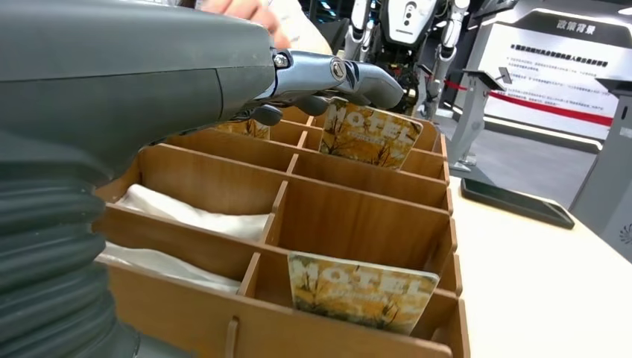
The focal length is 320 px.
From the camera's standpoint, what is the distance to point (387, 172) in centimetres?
19.5

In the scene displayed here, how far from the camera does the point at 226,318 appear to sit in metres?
0.14

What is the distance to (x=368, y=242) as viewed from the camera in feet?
0.64

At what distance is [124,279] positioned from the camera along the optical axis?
13.4cm

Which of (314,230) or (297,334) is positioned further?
(314,230)

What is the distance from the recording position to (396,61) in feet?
5.95

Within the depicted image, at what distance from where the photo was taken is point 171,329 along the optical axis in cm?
14.1

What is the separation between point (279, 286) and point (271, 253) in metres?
0.02

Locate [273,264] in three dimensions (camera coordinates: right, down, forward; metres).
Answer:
(-0.021, 0.039, 0.151)

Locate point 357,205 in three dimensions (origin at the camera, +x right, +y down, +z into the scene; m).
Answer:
(0.023, 0.013, 0.185)

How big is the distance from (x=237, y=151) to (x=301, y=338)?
121 millimetres

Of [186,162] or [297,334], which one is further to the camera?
[186,162]

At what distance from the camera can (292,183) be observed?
0.18 metres

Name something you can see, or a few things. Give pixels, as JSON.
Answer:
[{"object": "room key", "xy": [368, 135]}]

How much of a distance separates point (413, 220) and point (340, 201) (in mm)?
43

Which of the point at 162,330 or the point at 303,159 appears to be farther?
the point at 303,159

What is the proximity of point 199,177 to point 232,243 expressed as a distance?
0.06 metres

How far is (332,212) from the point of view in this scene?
0.621ft
